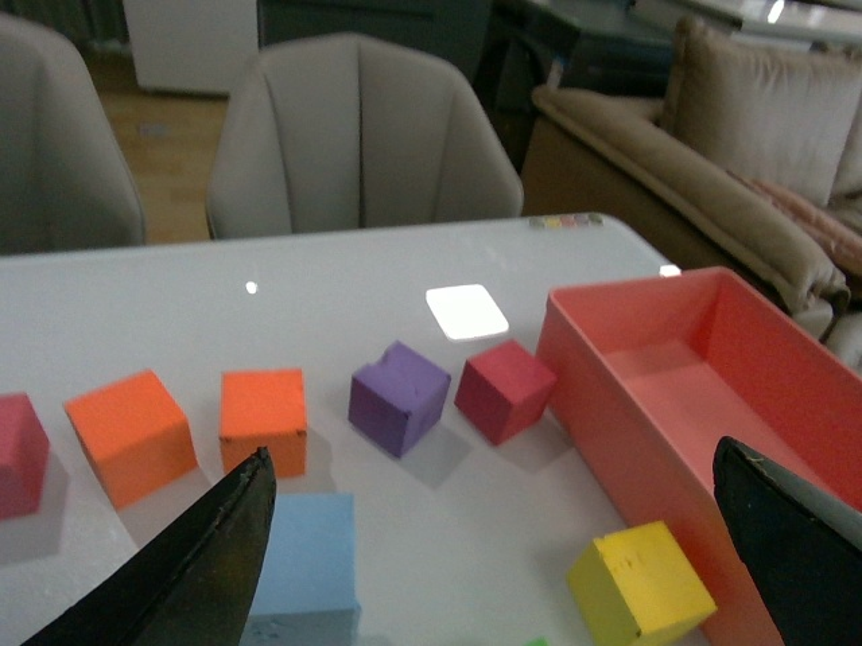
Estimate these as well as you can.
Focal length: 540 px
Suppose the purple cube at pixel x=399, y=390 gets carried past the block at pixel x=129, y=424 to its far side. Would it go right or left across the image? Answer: left
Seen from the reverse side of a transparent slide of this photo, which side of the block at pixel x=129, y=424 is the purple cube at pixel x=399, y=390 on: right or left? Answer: left
